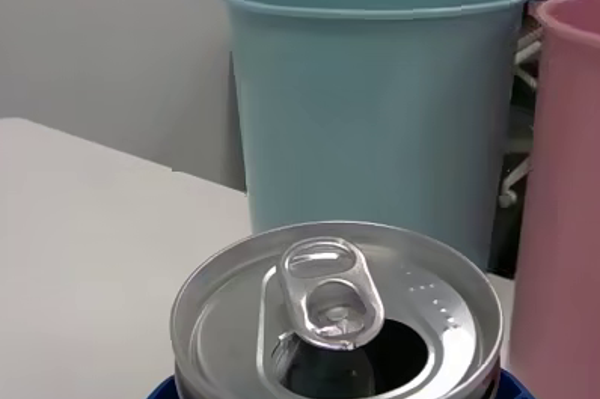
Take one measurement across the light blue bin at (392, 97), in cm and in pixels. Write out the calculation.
Actual span: about 14.2 cm
Edge pixels: (237, 82), (505, 123)
Apparent span = sqrt((505 - 237)^2 + (123 - 82)^2) = 271 px
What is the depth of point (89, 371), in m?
0.369
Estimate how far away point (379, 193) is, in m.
0.291
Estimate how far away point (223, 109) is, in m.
1.872
